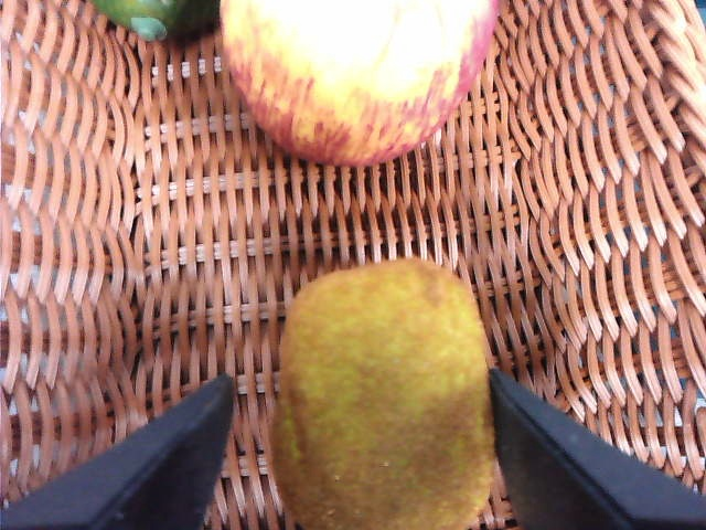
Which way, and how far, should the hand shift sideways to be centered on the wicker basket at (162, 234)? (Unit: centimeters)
6.4 centimeters to the left
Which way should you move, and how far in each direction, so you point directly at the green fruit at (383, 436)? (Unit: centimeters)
0.4 centimeters to the right, 0.0 centimeters down
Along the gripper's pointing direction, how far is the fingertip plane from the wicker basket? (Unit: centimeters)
4.9 centimeters
